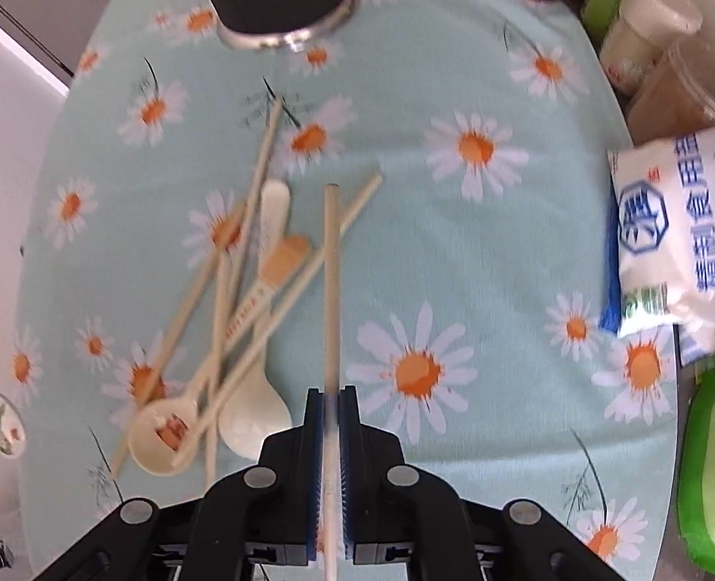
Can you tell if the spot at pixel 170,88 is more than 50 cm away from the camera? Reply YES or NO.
NO

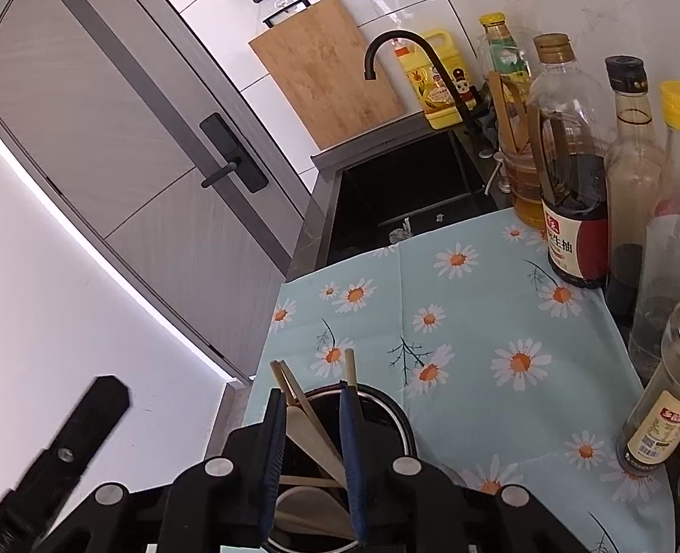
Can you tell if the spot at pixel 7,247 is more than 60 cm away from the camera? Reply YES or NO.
YES

